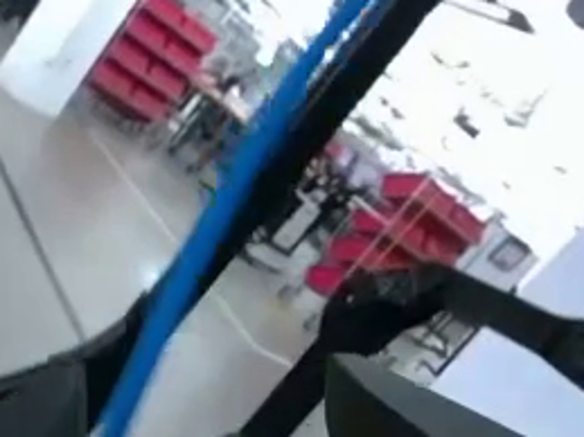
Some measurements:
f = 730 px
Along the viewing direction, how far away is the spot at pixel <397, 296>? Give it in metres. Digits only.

0.75

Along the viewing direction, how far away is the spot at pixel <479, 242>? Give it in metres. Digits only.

5.37

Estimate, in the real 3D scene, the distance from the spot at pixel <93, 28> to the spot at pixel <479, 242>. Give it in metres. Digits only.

3.11

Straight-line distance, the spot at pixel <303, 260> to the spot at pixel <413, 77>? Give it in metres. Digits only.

1.61

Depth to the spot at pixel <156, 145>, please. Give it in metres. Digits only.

5.98

